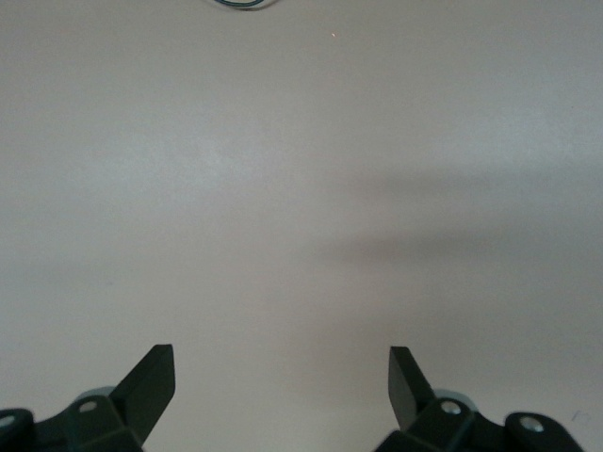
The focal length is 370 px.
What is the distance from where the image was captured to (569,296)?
21.51 inches

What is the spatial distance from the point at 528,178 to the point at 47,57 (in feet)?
2.34

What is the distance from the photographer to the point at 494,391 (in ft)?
1.88

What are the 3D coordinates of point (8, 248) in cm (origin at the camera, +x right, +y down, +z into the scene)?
(-45.9, 2.7, 56.3)

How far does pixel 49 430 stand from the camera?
97 millimetres

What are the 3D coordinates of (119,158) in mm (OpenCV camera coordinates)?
(-276, -108, 543)

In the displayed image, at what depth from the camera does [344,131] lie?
524 mm

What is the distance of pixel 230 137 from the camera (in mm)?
532

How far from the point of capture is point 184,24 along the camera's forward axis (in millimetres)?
514

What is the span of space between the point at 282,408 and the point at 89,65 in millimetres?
600

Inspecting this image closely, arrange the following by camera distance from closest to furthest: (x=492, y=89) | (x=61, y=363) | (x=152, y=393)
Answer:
(x=152, y=393)
(x=492, y=89)
(x=61, y=363)

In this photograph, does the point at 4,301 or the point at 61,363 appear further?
the point at 61,363

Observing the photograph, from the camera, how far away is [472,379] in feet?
1.88

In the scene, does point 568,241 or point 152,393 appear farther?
point 568,241

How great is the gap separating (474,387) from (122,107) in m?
0.69

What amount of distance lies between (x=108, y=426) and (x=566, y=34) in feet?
2.13

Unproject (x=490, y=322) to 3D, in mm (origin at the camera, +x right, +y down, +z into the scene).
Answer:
(286, 141, 558)

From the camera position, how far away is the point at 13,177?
1.817ft

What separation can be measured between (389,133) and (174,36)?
335mm

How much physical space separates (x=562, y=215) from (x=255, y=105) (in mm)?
471

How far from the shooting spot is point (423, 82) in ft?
1.67

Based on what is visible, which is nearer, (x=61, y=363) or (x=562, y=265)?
(x=562, y=265)

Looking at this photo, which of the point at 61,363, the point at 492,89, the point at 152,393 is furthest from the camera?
the point at 61,363
